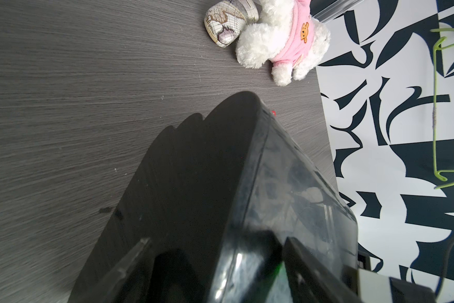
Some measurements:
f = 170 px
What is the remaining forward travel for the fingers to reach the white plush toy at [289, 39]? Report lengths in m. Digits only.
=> 0.381
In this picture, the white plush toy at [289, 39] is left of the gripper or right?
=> right
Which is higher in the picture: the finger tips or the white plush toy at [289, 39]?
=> the white plush toy at [289, 39]
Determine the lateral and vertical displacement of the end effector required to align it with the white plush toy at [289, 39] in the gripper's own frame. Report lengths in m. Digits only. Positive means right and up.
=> [0.163, 0.118]
